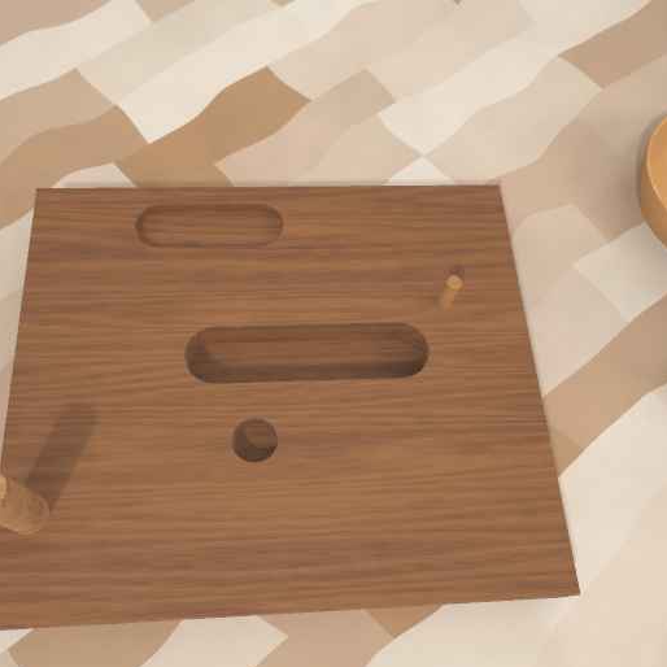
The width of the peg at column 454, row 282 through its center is 0.6 cm.
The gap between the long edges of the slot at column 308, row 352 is 2.6 cm.
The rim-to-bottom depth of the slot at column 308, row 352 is 1.7 cm.
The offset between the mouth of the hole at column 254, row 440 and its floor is 1.1 cm.
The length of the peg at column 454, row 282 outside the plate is 1.7 cm.
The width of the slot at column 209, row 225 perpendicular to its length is 2.3 cm.
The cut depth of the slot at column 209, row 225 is 0.6 cm.
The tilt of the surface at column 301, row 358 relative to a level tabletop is 0°.
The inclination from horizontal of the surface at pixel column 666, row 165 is 0°.
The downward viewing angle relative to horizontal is 64°.
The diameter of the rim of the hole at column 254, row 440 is 1.8 cm.
